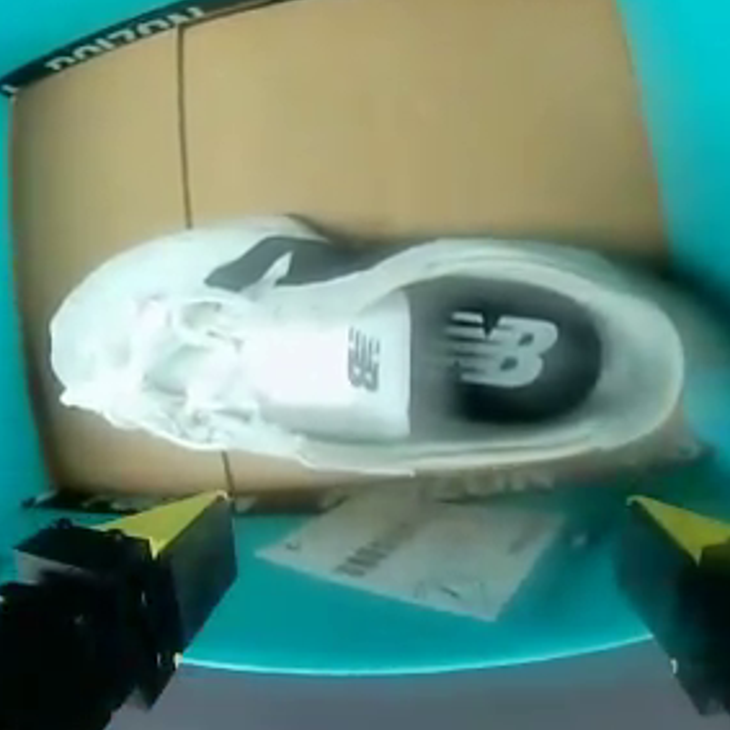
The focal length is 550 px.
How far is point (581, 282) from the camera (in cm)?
18.0
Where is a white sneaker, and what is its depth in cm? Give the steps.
Pixel: (264, 339)
Edge pixels: (356, 471), (377, 251)
Apparent size = √((377 − 356)² + (471 − 251)²) = 221 px
Actual size ≈ 7.8 cm
Distance from the camera = focal length × actual size / apparent size = 550 × 7.8 / 221 = 19.4 cm
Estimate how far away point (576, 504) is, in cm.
21.8
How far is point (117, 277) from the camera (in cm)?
23.0
